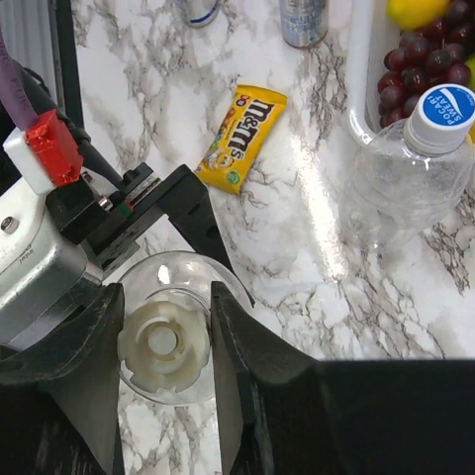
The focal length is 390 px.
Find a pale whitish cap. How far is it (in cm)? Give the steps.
Location: (444, 114)
Edges: (416, 104), (466, 133)
Apparent size = √((466 − 416)² + (133 − 104)²) = 58 px
Physical size ≈ 2.9 cm
Distance = focal length × physical size / apparent size = 390 × 2.9 / 58 = 19.5 cm
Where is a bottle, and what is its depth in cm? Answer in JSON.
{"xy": [410, 177], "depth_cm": 24.8}
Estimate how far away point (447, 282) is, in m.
0.369
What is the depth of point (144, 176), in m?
0.182
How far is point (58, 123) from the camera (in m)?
0.116
